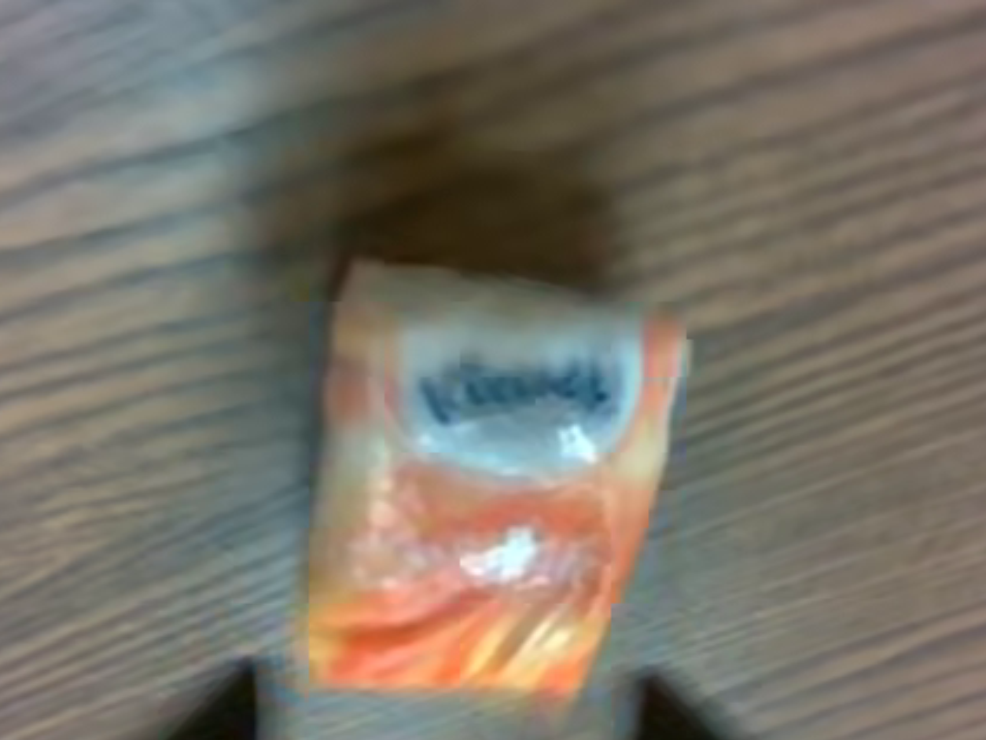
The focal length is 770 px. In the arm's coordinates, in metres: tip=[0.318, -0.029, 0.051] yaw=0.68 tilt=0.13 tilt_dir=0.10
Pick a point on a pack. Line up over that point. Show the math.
Pack: pixel (489, 481)
Spot straight below the gripper: (440, 610)
Offset right in the picture ≈ 0.007 m
Offset up in the picture ≈ 0.020 m
Picture right, in the arm's axes = (cos(yaw), sin(yaw)) = (cos(0.68), sin(0.68)) = (0.778, 0.629)
Picture up, in the arm's axes = (-sin(yaw), cos(yaw)) = (-0.629, 0.778)
Move = offset right * picture right + offset up * picture up = 0.007 * (0.778, 0.629) + 0.020 * (-0.629, 0.778) = (-0.007, 0.020) m
Goal = tip + move = (0.318, -0.029) + (-0.007, 0.020) = (0.311, -0.009) m
Distance to move = sqrt((-0.007)^2 + 0.020^2) = 0.021 m
Already lined up (within 0.02 m)? 0.021 >= 0.02, so no
